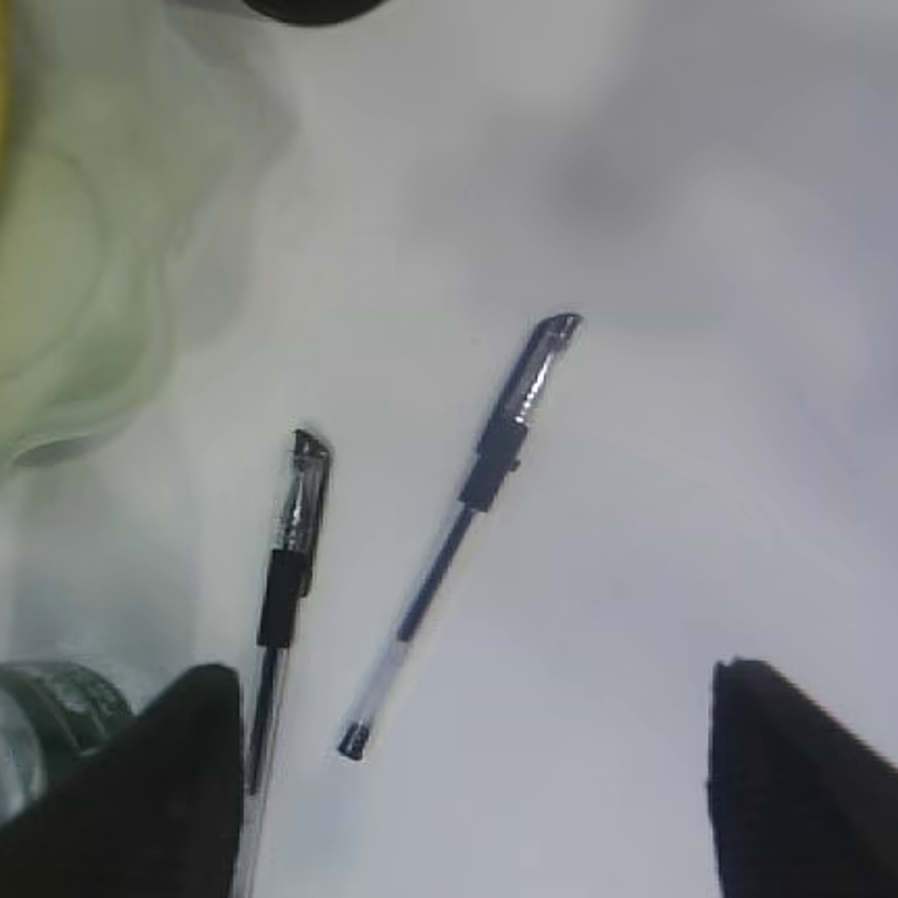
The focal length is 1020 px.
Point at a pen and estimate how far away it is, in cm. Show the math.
Location: (511, 415)
Edge pixels: (355, 758), (563, 315)
Size in pixels = √((563 − 355)² + (758 − 315)²) = 489 px
Actual size ≈ 15.0 cm
Depth = focal length × actual size ÷ size in pixels = 1020 × 15.0 ÷ 489 = 31.3 cm
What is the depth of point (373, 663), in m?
0.314
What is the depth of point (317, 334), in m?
0.338
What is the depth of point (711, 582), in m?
0.304
